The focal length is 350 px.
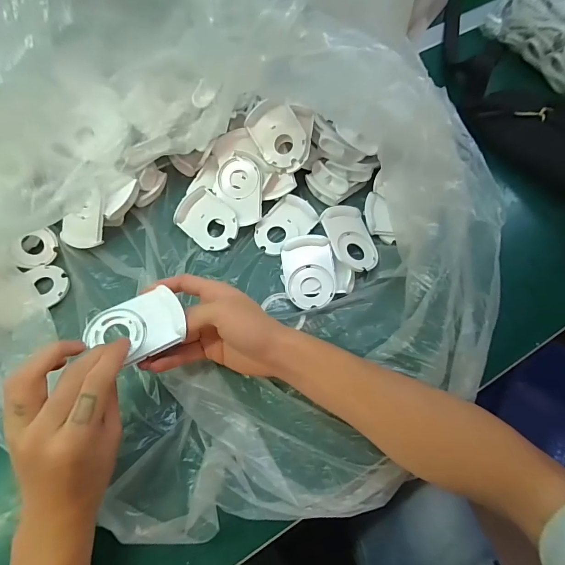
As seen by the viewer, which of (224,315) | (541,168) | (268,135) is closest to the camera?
(224,315)

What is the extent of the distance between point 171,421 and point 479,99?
0.572 meters

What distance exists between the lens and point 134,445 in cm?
33.2

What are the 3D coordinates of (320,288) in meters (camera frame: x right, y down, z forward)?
(0.042, 0.007, 0.395)

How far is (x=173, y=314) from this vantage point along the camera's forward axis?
0.318 metres

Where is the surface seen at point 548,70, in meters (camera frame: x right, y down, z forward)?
(0.397, -0.316, 0.527)

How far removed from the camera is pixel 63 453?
0.752 feet

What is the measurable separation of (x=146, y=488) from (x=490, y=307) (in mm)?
351

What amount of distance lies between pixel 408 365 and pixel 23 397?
315mm

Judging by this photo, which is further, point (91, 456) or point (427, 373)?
point (427, 373)

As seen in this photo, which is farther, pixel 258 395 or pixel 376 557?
pixel 376 557

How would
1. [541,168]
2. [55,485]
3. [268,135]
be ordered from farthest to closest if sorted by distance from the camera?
[541,168] > [268,135] > [55,485]

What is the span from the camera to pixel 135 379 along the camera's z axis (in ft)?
1.169

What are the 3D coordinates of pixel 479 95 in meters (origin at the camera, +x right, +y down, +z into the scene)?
(0.281, -0.266, 0.503)

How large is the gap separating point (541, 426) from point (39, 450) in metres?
1.290

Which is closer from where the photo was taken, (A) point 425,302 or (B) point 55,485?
(B) point 55,485

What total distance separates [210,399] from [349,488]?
151 mm

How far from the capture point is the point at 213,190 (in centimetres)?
44.2

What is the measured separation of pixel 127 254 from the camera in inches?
16.94

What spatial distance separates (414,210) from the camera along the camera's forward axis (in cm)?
33.3

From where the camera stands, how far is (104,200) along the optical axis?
41.2cm

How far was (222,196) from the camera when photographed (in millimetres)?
440

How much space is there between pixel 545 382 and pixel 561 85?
87.3cm
